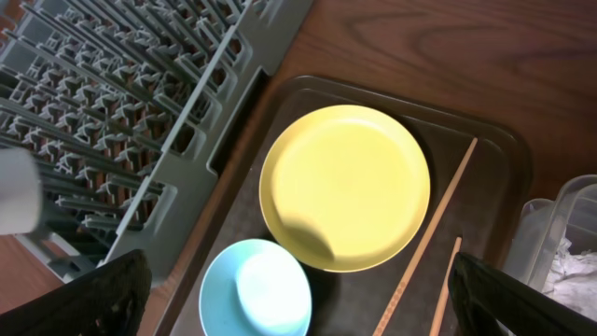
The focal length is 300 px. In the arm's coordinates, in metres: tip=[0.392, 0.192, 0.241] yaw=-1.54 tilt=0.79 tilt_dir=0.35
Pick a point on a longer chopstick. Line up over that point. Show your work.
Longer chopstick: pixel (446, 197)
Where the gripper would land: (364, 269)
Offset right in the image ≈ 0.086 m
Offset up in the image ≈ 0.072 m
Image right, in the arm's axes = (cos(yaw), sin(yaw)) = (cos(-1.54), sin(-1.54)) = (0.031, -1.000)
Image up, in the arm's axes = (-sin(yaw), cos(yaw)) = (1.000, 0.031)
Move = offset right · image right + offset up · image up = 0.086 · (0.031, -1.000) + 0.072 · (1.000, 0.031) = (0.075, -0.084) m
New position = tip + move = (0.392, 0.192) + (0.075, -0.084) = (0.467, 0.108) m
Length of the move = √(0.075² + (-0.084)²) = 0.113 m
Lined up to begin with (within 0.02 m)? 0.113 ≥ 0.02, so no
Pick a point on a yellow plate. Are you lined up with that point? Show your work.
Yellow plate: pixel (345, 180)
Where the gripper would land: (364, 269)
Offset right in the image ≈ -0.017 m
Offset up in the image ≈ 0.097 m
Image right, in the arm's axes = (cos(yaw), sin(yaw)) = (cos(-1.54), sin(-1.54)) = (0.031, -1.000)
Image up, in the arm's axes = (-sin(yaw), cos(yaw)) = (1.000, 0.031)
Move = offset right · image right + offset up · image up = -0.017 · (0.031, -1.000) + 0.097 · (1.000, 0.031) = (0.096, 0.020) m
New position = tip + move = (0.392, 0.192) + (0.096, 0.020) = (0.488, 0.212) m
Length of the move = √(0.096² + 0.020²) = 0.098 m
Lined up (within 0.02 m)? 0.098 ≥ 0.02, so no
